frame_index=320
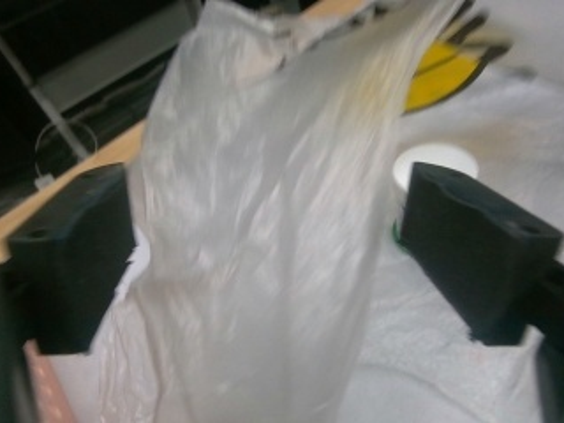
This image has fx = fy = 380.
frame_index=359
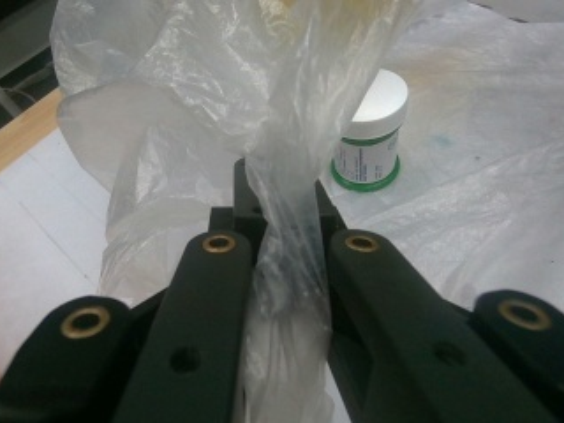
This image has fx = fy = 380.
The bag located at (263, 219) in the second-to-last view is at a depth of 25.7 cm.
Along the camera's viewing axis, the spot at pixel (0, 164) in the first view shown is 145.4 cm out.
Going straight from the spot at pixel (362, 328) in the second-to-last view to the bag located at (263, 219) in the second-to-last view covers 9.3 cm.
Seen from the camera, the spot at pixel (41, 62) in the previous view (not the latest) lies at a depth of 131.7 cm.
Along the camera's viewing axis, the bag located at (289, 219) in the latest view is 9.2 cm out.
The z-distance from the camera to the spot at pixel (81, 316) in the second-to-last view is 7.4 cm.
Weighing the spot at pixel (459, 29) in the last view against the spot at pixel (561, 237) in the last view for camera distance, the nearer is the spot at pixel (561, 237) in the last view.
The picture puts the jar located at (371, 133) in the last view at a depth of 18.4 cm.
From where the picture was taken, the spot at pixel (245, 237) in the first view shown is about 25.4 cm away.
